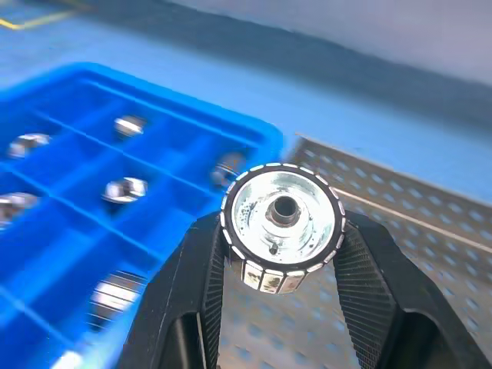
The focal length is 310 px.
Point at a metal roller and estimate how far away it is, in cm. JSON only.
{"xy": [283, 227], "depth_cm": 8.7}
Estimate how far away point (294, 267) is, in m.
0.080
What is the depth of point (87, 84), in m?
0.296
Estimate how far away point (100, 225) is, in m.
0.199
